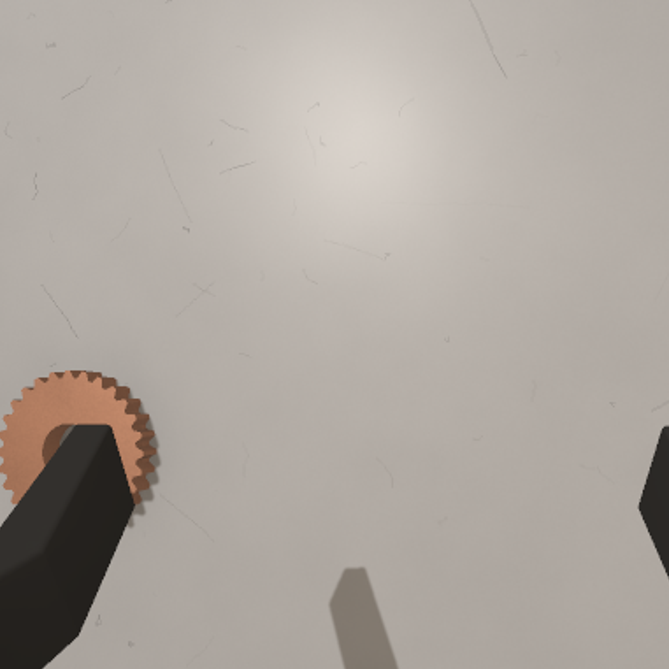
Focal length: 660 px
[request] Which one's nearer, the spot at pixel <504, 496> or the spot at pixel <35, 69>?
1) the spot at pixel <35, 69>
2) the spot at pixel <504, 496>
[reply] 2
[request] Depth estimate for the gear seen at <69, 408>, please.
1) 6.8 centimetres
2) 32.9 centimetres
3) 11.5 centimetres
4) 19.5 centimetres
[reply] 4
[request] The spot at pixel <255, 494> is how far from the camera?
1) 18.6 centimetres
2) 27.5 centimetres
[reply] 1
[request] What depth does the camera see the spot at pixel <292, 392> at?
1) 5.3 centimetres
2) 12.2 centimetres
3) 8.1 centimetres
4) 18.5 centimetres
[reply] 4
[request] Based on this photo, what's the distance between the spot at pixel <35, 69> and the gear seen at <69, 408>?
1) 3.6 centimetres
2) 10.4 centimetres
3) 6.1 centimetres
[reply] 2
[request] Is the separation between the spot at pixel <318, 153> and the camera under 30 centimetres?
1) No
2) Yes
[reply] 2
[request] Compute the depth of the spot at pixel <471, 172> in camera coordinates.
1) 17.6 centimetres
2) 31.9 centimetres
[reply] 1
